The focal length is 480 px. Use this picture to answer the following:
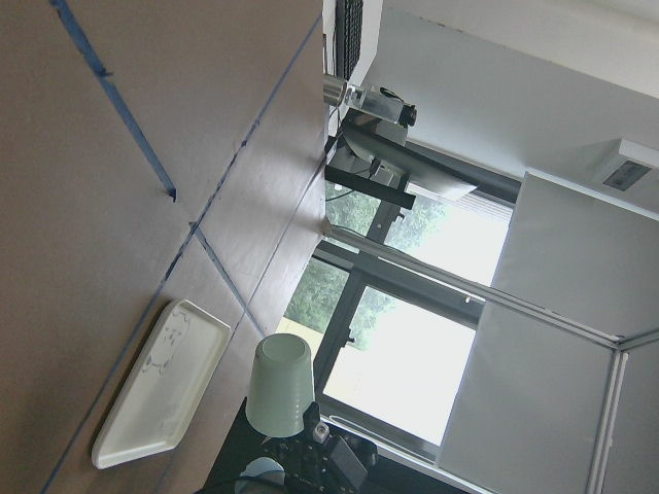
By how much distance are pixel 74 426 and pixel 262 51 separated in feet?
1.594

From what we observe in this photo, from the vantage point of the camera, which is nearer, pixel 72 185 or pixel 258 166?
pixel 72 185

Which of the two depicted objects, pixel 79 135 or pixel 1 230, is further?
pixel 79 135

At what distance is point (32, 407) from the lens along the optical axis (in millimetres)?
430

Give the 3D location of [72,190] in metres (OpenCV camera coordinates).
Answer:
(-0.201, -0.046, 0.374)

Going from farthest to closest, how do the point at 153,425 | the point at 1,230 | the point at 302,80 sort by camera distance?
1. the point at 302,80
2. the point at 153,425
3. the point at 1,230

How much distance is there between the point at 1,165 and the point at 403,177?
107.1 cm

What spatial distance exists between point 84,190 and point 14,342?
0.131 metres

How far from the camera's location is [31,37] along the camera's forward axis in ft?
0.949

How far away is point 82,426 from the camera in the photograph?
53.1 cm

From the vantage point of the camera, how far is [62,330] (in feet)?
1.412

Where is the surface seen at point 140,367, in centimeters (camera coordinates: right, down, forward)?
(-23.5, 14.7, 59.5)

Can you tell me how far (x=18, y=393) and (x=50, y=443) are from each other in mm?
107

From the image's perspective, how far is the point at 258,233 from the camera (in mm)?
875

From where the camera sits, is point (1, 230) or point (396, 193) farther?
point (396, 193)

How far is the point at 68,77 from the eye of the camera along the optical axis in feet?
1.076

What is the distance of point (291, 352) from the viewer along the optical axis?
58.5 cm

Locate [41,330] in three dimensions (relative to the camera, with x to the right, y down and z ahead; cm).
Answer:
(-24.3, 6.8, 40.3)

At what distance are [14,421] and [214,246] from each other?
0.341 meters

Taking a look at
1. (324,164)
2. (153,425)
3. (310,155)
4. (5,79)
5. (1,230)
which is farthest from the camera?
(324,164)

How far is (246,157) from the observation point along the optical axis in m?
0.686

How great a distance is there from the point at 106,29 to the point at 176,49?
0.094 m

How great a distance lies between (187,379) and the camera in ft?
2.625
